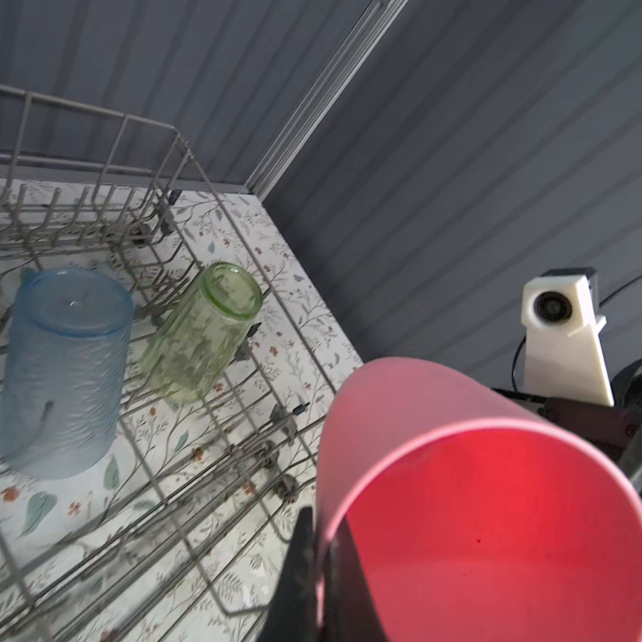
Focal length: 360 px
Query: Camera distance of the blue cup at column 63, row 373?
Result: Maybe 0.23 meters.
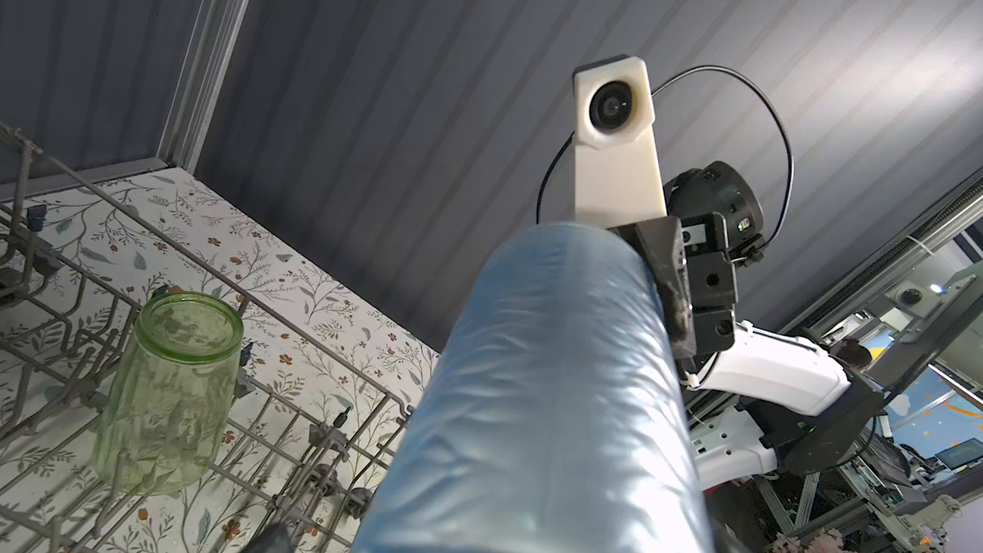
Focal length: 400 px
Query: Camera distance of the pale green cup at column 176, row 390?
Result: Maybe 0.27 meters.
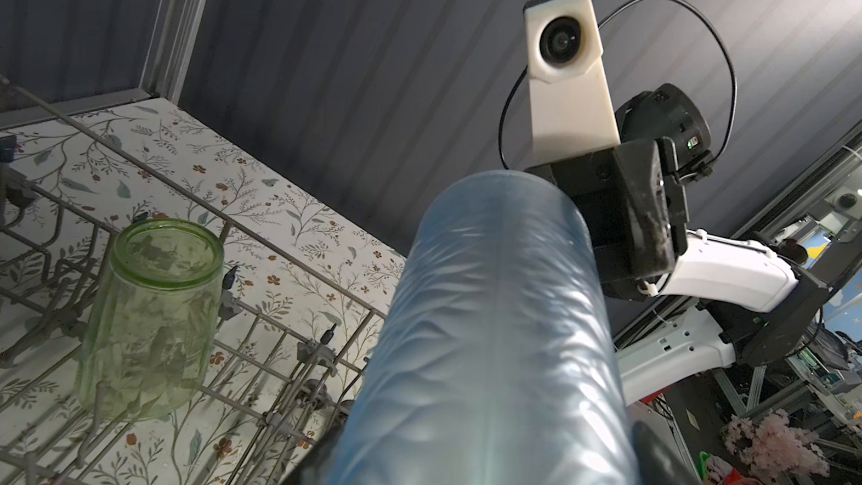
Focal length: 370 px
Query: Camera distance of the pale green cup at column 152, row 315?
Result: Maybe 0.24 meters.
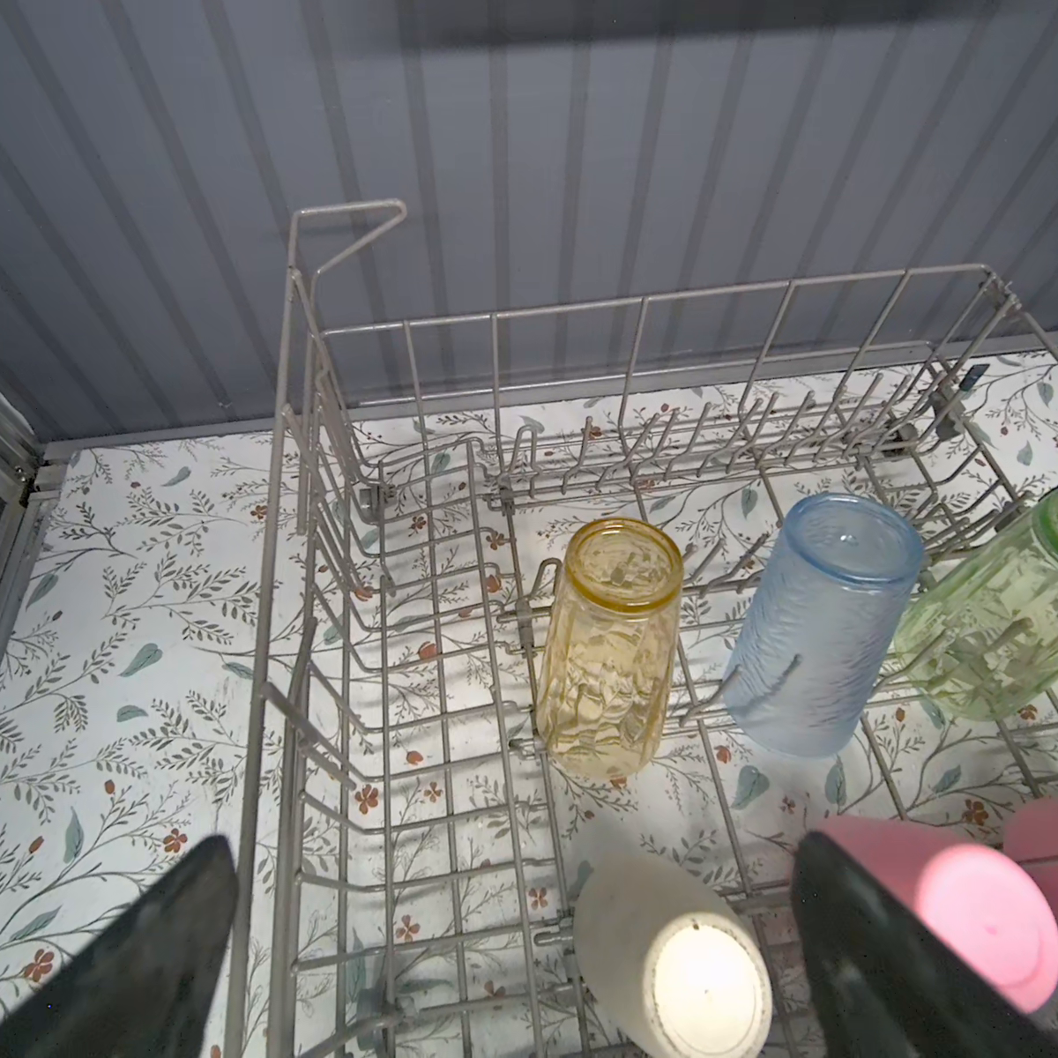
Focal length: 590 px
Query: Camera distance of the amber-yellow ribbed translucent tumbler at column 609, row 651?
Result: Maybe 0.30 meters.
